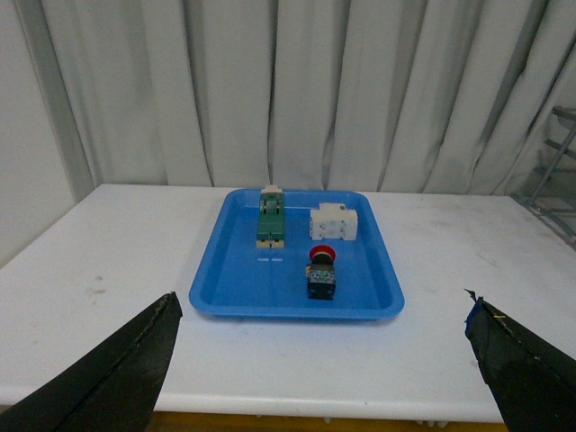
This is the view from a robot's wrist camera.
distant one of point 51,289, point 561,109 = point 561,109
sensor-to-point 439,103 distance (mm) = 649
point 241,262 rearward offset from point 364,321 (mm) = 97
